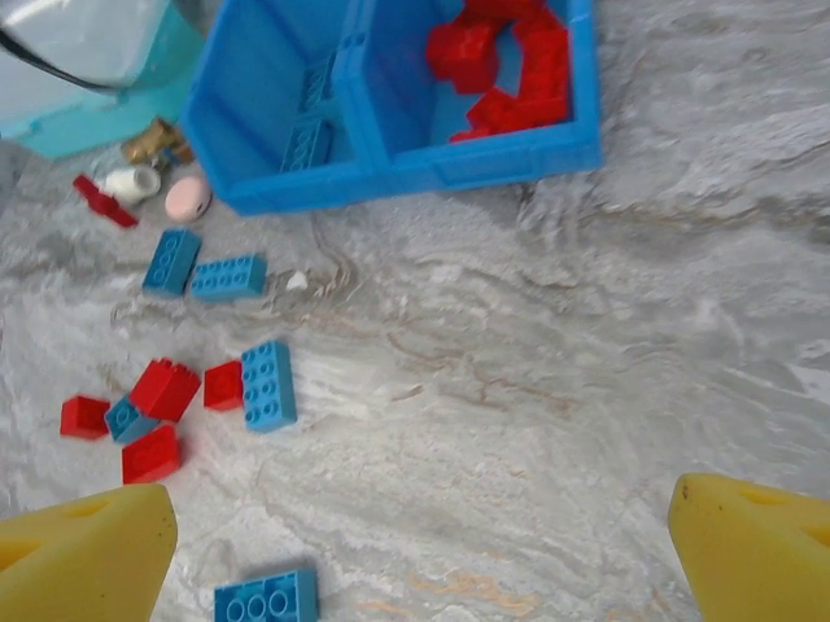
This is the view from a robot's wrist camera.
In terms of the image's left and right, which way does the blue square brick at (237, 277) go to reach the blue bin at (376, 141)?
Right
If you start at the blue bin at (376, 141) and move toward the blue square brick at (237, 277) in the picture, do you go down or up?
Down
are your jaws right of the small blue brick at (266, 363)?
Yes
